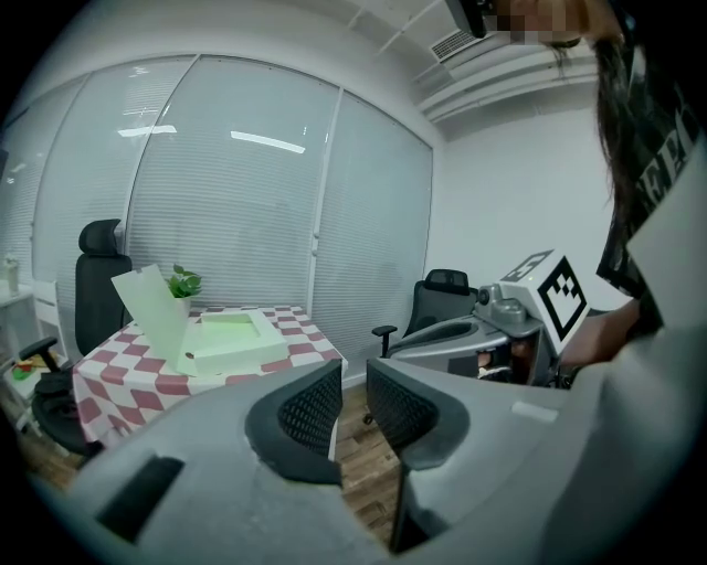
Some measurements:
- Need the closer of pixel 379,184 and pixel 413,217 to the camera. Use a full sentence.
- Of pixel 379,184 and pixel 413,217, the one in front from the camera's view is pixel 379,184.
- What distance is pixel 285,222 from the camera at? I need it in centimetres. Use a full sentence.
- The z-distance from the camera to pixel 285,222 is 88.2 cm.
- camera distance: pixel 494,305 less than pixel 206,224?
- Yes
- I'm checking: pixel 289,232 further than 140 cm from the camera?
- No
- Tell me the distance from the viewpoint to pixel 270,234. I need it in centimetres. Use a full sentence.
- The photo places pixel 270,234 at a depth of 84.8 cm.
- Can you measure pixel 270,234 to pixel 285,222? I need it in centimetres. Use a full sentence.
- Measured in 3D, the distance from pixel 270,234 to pixel 285,222 is 11.2 cm.
